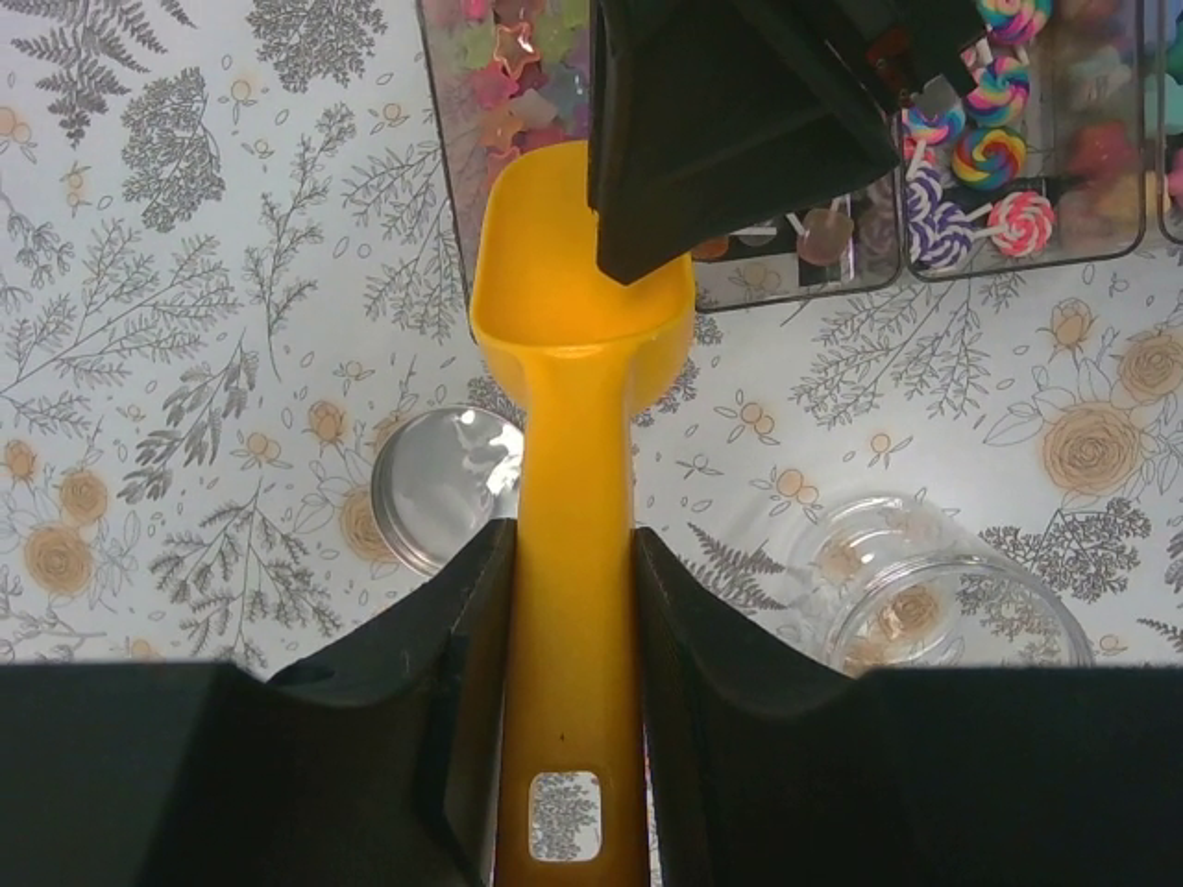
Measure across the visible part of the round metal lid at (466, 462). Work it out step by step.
Actual size ≈ 8.6 cm
Edges: (378, 528), (515, 427)
Apparent size = √((515 - 378)² + (528 - 427)²) = 170 px
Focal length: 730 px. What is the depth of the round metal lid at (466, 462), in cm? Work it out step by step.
Depth = focal length × actual size / apparent size = 730 × 8.6 / 170 = 36.9 cm
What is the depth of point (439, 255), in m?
0.330
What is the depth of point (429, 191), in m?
0.326
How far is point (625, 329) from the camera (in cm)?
18.5
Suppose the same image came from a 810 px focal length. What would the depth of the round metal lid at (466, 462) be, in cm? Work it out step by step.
Depth = focal length × actual size / apparent size = 810 × 8.6 / 170 = 41.0 cm
